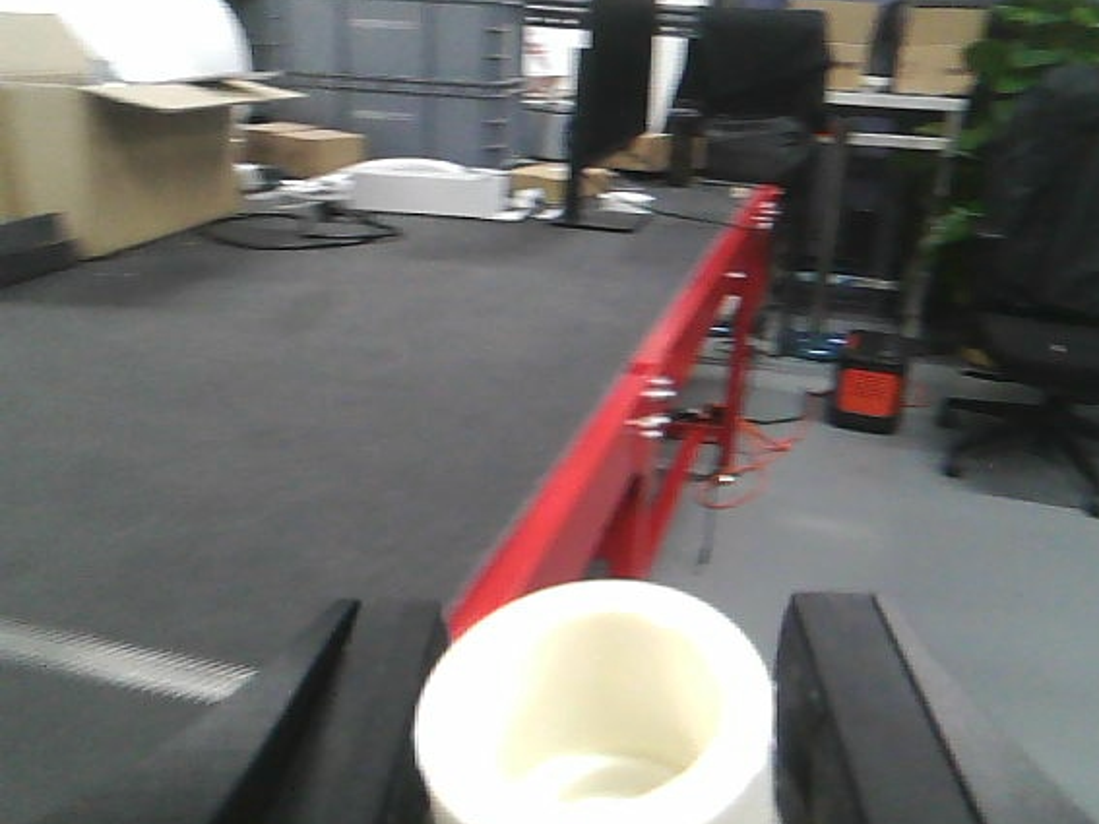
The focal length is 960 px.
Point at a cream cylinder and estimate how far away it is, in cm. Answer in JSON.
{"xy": [592, 726], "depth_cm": 11.1}
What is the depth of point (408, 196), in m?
1.800
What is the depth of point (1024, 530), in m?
3.033
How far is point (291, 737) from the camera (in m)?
0.091
